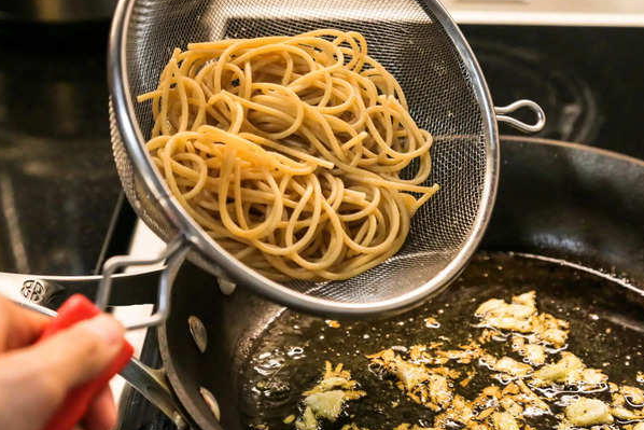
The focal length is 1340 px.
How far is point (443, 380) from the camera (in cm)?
59.9
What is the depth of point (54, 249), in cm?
66.9
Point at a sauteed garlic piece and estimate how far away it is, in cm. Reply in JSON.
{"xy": [326, 399], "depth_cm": 58.7}
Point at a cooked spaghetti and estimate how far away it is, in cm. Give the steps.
Location: (291, 152)
Edges: (162, 81), (411, 215)
Size in pixels = √((411 − 162)² + (215 − 81)²) = 283 px
True size ≈ 12.6 cm
Depth = focal length × true size / size in pixels = 1340 × 12.6 / 283 = 59.7 cm
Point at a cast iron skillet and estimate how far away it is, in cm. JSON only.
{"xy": [525, 219], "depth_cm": 69.4}
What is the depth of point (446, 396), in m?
0.59
